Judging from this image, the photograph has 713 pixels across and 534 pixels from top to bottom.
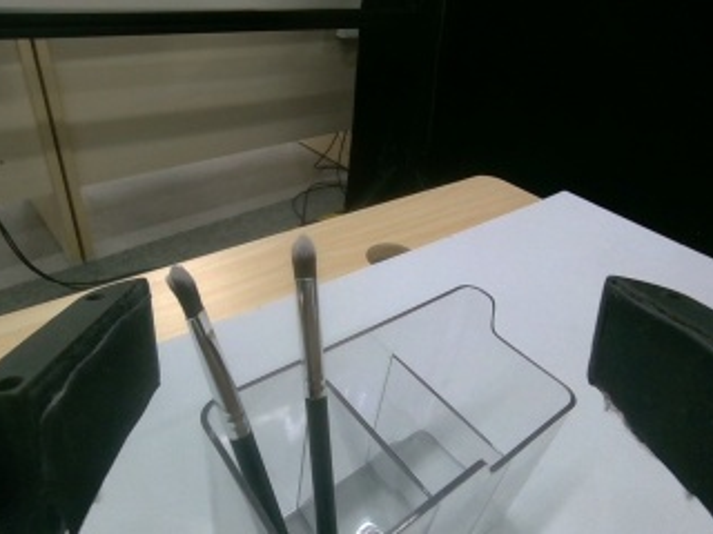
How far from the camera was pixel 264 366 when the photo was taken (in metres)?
0.288

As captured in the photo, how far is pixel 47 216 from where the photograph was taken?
1353 mm

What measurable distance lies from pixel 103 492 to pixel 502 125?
120.9 cm

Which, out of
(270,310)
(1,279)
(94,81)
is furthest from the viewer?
(1,279)

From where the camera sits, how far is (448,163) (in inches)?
55.97

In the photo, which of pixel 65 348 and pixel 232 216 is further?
pixel 232 216

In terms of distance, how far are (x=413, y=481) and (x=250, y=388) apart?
0.055 metres

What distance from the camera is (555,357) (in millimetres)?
333

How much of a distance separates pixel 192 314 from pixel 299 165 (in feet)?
6.529

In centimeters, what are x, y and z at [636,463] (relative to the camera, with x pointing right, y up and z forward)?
(15.1, -10.7, 27.1)

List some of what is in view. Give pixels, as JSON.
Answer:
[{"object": "clear organizer", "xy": [431, 434]}]

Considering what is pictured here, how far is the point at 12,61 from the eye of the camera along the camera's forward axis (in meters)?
1.016

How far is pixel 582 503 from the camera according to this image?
0.247m

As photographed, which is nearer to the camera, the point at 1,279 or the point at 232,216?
the point at 1,279

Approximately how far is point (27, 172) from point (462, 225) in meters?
1.140

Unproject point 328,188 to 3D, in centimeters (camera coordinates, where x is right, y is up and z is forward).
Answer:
(-12.0, 33.1, 202.3)

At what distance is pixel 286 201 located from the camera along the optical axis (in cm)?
188.4

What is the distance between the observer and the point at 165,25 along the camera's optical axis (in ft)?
2.750
